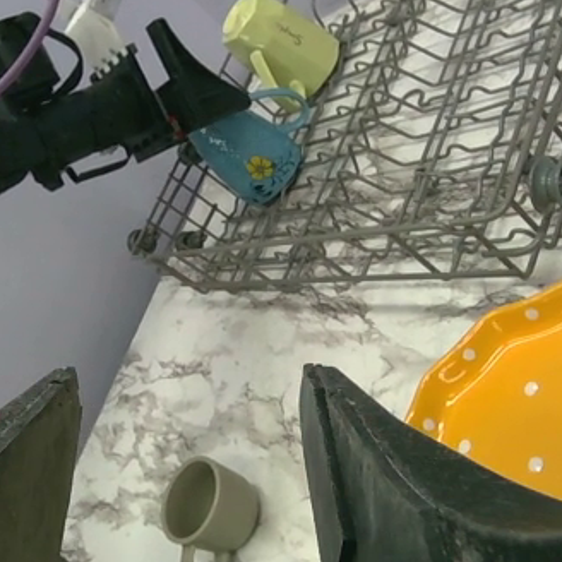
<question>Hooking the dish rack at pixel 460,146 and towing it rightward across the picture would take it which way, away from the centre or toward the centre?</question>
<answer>away from the centre</answer>
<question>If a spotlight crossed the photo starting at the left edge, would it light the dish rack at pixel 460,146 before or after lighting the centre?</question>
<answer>after</answer>
